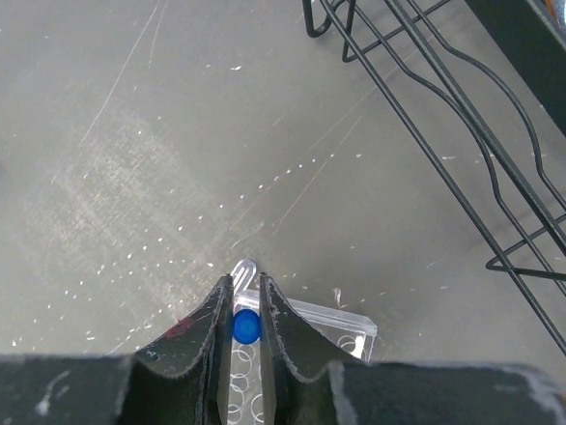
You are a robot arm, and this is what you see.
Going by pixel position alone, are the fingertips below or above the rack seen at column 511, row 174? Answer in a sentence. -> The fingertips appear below the rack seen at column 511, row 174 in the photo.
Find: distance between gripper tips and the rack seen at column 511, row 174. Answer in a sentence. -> The gap is 98 millimetres.
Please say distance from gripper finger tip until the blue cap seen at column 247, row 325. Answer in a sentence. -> The gap is 17 millimetres.
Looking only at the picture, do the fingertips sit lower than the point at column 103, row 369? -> No.
